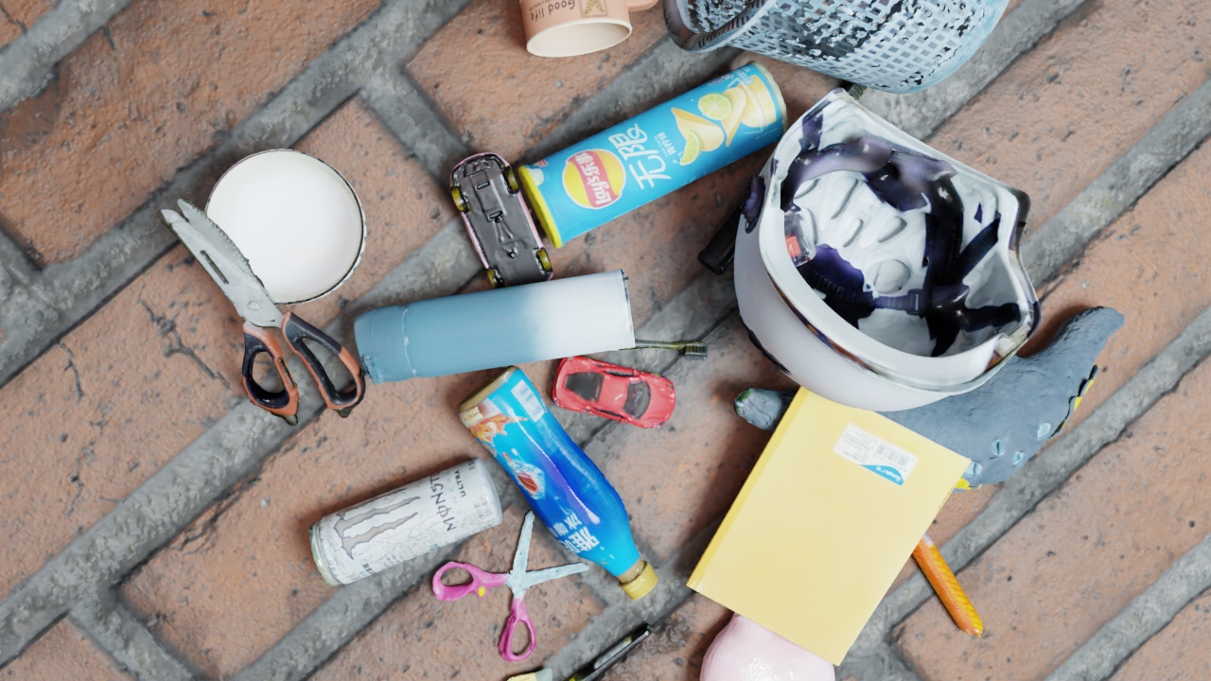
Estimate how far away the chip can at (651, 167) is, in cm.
70.3
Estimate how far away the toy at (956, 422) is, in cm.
73.4
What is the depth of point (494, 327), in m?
0.655
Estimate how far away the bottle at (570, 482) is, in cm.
71.6
